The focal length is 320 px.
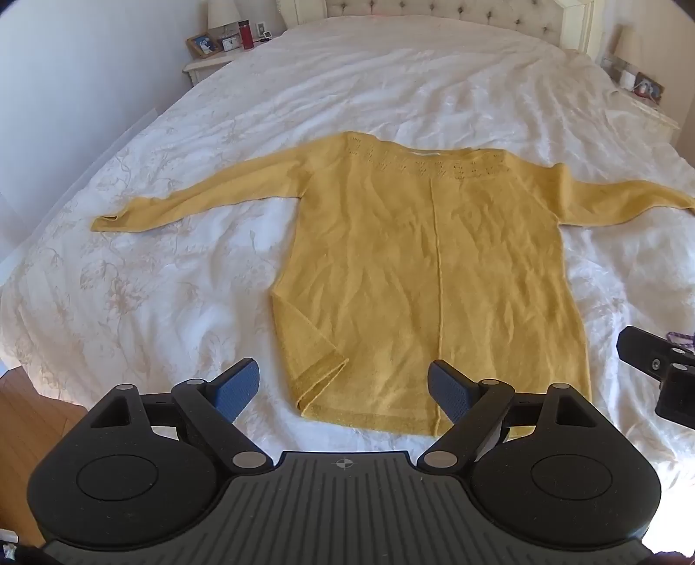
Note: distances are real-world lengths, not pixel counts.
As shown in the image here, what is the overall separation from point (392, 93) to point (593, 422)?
32.38 inches

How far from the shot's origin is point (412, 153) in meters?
0.528

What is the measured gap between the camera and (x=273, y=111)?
2.196 feet

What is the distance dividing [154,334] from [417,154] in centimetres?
50.0

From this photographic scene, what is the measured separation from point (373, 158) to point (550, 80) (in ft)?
2.926

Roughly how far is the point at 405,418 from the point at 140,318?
346 mm

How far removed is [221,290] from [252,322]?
72mm

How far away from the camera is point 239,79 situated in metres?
0.806

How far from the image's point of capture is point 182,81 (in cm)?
145.6

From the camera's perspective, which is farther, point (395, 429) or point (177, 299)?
point (177, 299)

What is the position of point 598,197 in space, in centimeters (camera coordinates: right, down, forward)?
(45.9, -16.7, 43.2)

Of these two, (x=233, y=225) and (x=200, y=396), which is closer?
(x=200, y=396)

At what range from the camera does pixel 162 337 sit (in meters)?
0.352

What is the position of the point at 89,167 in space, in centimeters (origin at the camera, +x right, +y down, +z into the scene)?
(-119.1, -57.3, 107.1)

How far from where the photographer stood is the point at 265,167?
0.522 meters

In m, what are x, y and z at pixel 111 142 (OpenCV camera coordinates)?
(-1.144, -0.725, 1.155)

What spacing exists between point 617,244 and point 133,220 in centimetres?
82.1

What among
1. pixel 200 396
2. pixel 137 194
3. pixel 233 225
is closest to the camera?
pixel 200 396

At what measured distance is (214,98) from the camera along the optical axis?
0.751m

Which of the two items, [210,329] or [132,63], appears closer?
[210,329]

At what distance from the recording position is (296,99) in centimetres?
69.8

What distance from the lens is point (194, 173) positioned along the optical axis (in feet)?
1.813

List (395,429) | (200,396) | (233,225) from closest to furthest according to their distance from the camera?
1. (200,396)
2. (395,429)
3. (233,225)
